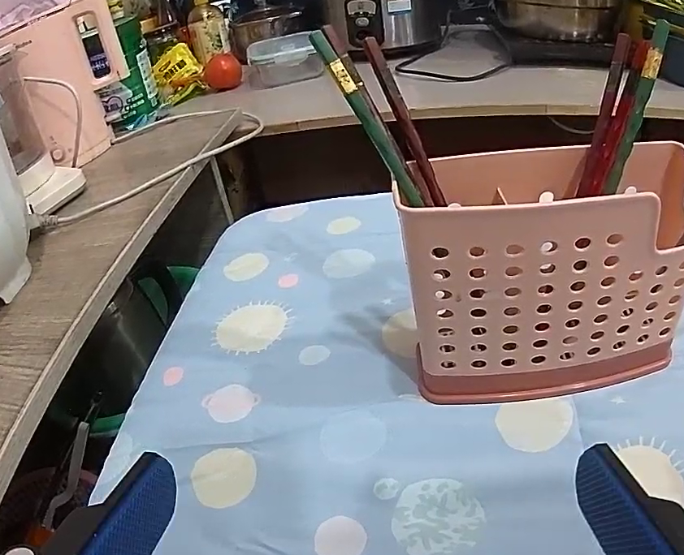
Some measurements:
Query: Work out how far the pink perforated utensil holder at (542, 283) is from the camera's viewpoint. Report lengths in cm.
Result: 25 centimetres
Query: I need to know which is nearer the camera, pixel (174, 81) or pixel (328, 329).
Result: pixel (328, 329)
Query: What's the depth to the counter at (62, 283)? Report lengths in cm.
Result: 41 centimetres
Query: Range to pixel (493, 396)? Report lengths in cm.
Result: 31 centimetres
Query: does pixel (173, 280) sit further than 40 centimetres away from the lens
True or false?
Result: true
